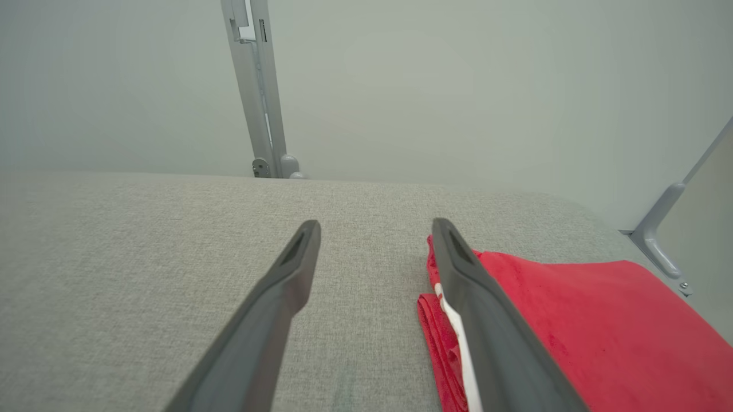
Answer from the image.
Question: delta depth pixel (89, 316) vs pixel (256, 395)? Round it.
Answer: 4 inches

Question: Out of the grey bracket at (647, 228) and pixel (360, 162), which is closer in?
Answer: pixel (360, 162)

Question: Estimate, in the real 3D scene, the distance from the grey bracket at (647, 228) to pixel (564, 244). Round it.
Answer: 29 inches

